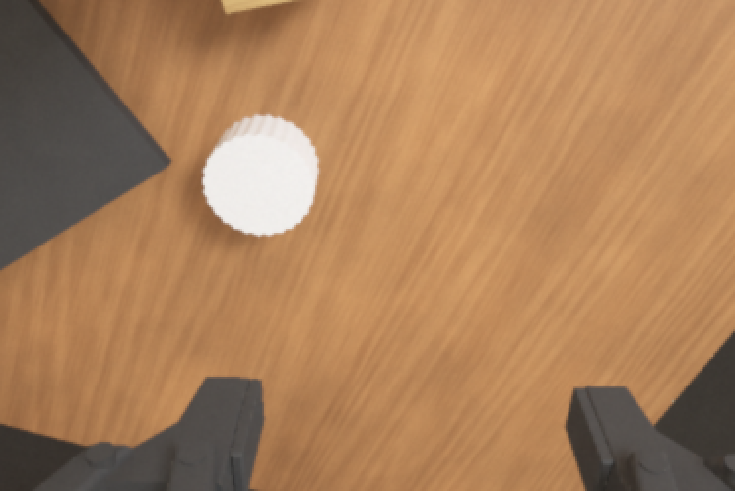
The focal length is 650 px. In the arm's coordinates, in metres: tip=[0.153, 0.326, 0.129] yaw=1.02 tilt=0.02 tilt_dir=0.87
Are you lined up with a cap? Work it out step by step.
Cap: pixel (261, 176)
Where the gripper would land: (396, 176)
Gap right in the image: about -0.046 m
Gap up in the image: about 0.007 m
Image right, in the arm's axes = (cos(yaw), sin(yaw)) = (cos(1.02), sin(1.02)) = (0.523, 0.852)
Image up, in the arm's axes = (-sin(yaw), cos(yaw)) = (-0.852, 0.523)
Move = gap right * image right + gap up * image up = -0.046 * (0.523, 0.852) + 0.007 * (-0.852, 0.523) = (-0.030, -0.036) m
New position = tip + move = (0.153, 0.326) + (-0.030, -0.036) = (0.123, 0.290) m
Length of the move = sqrt((-0.030)^2 + (-0.036)^2) = 0.047 m
Lined up (within 0.02 m)? 0.047 >= 0.02, so no
